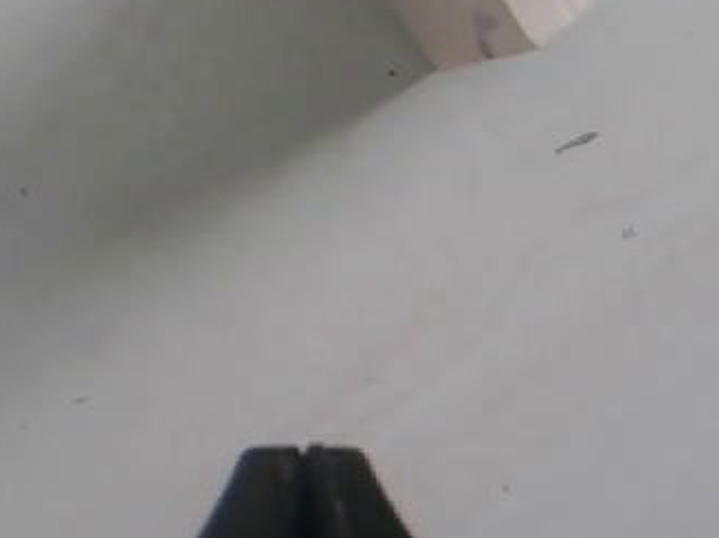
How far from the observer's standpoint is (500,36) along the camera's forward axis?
0.814ft

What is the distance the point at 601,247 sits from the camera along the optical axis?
33.1cm

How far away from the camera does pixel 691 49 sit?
32.9 centimetres

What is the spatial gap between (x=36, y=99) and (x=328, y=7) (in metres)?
0.085

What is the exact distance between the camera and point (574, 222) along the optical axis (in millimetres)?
328

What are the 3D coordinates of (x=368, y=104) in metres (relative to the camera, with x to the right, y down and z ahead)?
(0.002, -0.048, 0.311)

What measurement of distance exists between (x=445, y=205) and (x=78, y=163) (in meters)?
0.106

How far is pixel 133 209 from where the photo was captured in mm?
300

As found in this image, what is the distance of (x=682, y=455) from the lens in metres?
0.345

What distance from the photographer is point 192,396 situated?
0.310 meters

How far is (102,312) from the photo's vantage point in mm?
302

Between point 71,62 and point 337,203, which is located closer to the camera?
point 71,62

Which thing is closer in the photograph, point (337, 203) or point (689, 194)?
point (337, 203)

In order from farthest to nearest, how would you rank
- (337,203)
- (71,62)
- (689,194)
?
(689,194)
(337,203)
(71,62)

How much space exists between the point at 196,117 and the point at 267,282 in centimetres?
5.1

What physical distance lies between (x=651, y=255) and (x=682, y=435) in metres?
0.058

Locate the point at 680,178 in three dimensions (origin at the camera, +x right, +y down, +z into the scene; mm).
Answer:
(97, -27, 333)

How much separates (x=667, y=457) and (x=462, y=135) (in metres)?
0.120

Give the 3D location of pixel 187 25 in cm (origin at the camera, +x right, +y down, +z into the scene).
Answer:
(-4.8, -6.8, 29.7)

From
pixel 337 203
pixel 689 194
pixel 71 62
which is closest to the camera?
pixel 71 62

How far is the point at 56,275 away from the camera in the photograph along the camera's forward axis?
29.8 cm

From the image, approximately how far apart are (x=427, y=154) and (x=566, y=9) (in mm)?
87
